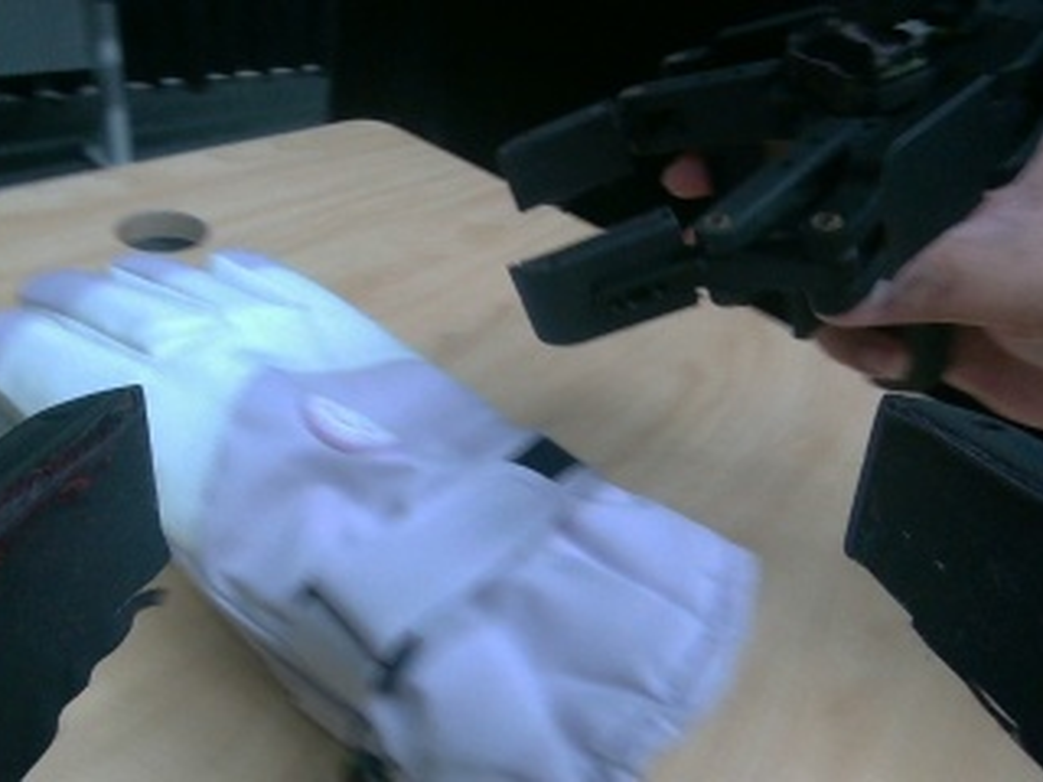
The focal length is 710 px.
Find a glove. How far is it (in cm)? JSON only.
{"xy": [490, 610], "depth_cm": 16.5}
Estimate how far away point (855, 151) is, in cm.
15.2
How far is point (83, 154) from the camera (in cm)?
178.5
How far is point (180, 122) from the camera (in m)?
2.085
